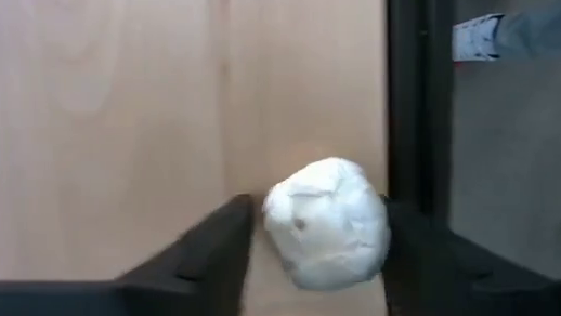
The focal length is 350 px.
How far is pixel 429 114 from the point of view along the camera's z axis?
113mm

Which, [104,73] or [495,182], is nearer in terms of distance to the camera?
[104,73]

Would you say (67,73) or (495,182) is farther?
(495,182)

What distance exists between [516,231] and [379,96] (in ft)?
3.54

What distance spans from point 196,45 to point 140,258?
0.227 feet

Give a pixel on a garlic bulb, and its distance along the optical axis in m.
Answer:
(326, 223), 0.089 m

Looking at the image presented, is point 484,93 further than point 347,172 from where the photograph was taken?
Yes

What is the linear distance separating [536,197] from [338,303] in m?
1.07

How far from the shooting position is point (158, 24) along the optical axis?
99 millimetres

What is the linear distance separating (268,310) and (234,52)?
88 mm

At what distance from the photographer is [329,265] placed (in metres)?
0.09

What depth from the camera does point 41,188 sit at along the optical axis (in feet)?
0.34

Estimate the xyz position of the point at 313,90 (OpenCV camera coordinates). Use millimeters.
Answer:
(10, -21, 109)

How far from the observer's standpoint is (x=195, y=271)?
0.203 feet

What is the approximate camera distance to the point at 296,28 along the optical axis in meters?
0.10

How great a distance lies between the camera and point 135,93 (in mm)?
102

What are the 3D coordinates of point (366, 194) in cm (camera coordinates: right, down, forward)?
(2.2, 0.9, 9.1)

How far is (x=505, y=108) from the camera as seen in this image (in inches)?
34.71
